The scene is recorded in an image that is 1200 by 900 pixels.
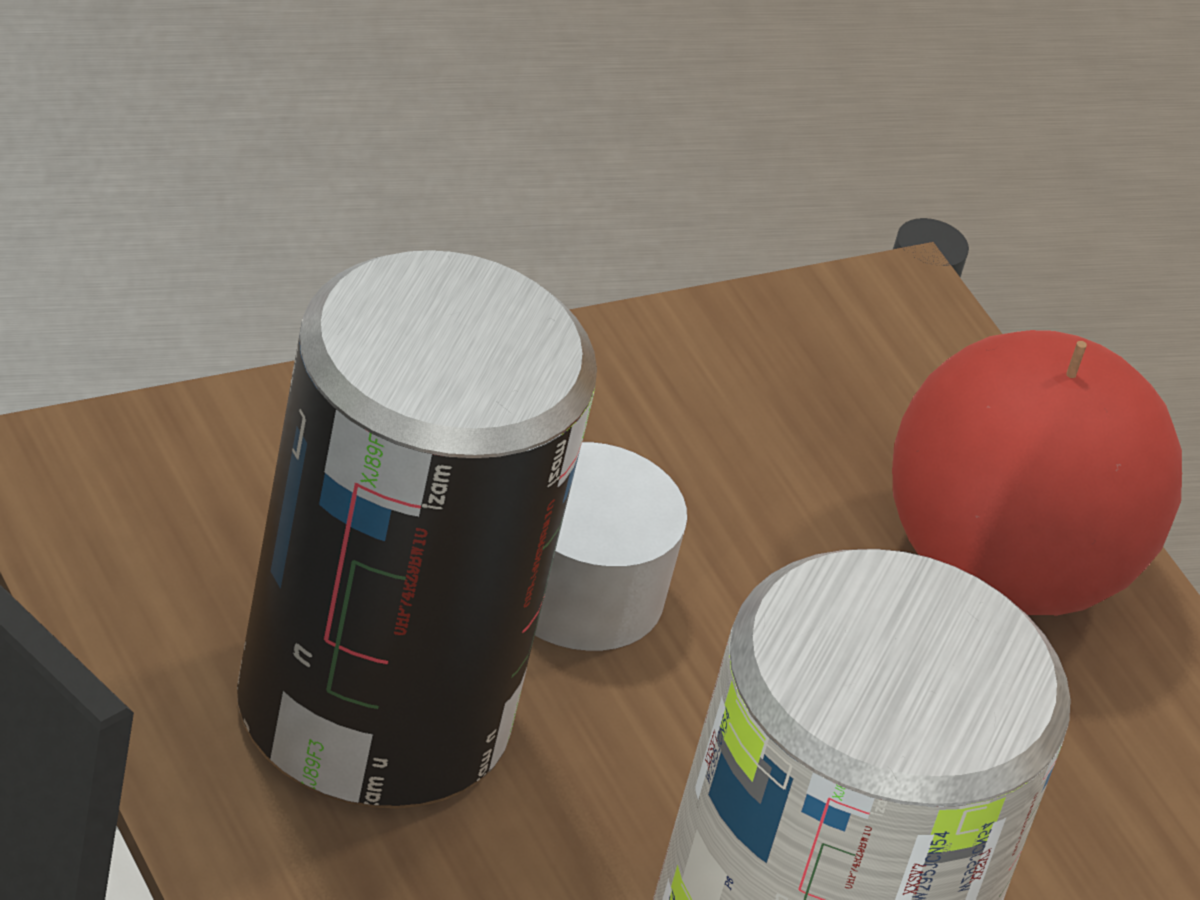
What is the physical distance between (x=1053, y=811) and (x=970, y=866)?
0.137 m

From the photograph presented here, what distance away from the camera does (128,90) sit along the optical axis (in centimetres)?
277.1

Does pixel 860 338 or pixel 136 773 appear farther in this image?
pixel 860 338

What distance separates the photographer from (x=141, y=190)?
2.698 meters

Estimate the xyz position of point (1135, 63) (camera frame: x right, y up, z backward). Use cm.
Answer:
(39.2, 28.3, -300.6)

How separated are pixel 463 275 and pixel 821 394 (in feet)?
0.667

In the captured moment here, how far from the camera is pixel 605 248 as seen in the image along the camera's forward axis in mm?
2741

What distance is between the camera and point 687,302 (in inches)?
43.86

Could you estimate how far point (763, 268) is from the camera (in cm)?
275.6

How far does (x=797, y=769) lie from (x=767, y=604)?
41mm

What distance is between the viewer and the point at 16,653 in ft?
2.471

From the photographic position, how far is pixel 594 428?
107.0 centimetres

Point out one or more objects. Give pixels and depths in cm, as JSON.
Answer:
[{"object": "cap", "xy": [612, 551], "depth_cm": 99.4}]

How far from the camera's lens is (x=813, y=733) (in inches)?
33.38

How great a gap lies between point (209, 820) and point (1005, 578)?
8.21 inches

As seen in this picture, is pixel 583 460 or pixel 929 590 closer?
pixel 929 590

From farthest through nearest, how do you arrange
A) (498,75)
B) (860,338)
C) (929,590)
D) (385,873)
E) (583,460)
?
(498,75) → (860,338) → (583,460) → (385,873) → (929,590)

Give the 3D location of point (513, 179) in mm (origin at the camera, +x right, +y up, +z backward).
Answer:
(-58, 183, -2776)
